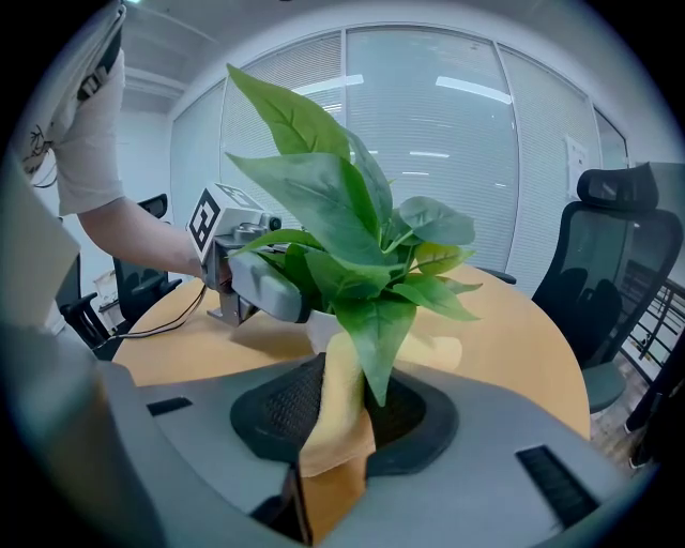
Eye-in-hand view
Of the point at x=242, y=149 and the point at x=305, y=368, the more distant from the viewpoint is the point at x=242, y=149.
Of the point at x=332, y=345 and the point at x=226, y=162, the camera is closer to the point at x=332, y=345.
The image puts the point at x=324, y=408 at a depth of 8.8 centimeters.
